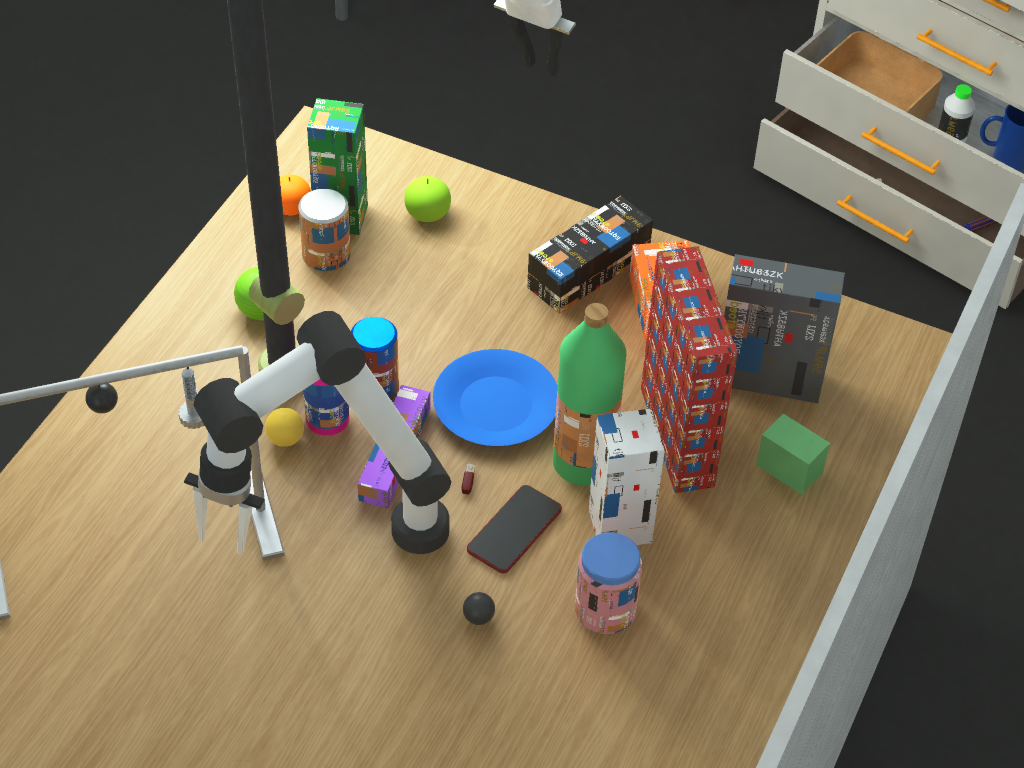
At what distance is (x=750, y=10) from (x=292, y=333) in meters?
2.021

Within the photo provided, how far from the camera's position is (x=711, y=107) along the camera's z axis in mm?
4271

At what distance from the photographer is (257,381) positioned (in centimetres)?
232.2

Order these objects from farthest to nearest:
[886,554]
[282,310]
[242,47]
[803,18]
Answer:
[803,18] → [282,310] → [886,554] → [242,47]

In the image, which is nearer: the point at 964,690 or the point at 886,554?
the point at 886,554

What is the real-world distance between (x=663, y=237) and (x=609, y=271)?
5.21 inches

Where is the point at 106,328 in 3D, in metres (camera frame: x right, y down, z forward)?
(-0.775, -0.106, 3.815)

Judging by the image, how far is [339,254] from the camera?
3.017 metres

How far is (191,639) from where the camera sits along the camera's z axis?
2.604 metres

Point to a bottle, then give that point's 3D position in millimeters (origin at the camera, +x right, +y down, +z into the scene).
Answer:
[586, 391], at (98, 10, 2632)

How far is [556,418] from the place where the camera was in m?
2.728

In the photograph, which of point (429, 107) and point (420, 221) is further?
point (429, 107)

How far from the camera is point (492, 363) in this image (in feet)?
9.550

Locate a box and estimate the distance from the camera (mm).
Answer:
[587,254], 2972 mm

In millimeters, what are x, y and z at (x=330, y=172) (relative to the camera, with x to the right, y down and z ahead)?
(-272, -317, 2997)

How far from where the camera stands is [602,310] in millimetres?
2578

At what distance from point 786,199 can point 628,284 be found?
45.17 inches

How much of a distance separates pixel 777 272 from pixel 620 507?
16.01 inches

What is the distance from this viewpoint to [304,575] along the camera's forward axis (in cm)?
267.4
